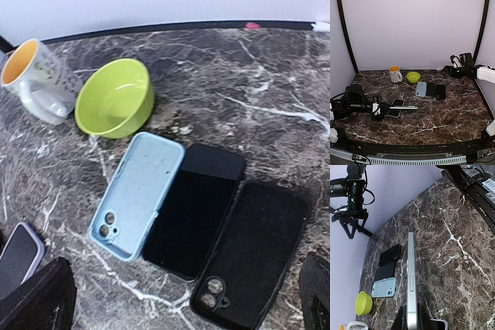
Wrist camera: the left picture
sideways alignment to the black phone at 195,211 (centimeters):
right 0.8
TCP approach distance the blue phone at 137,195 (centimeters):
20.0
the blue phone at 137,195 side-to-side offset from the gripper axis (centimeters):
left 6.0
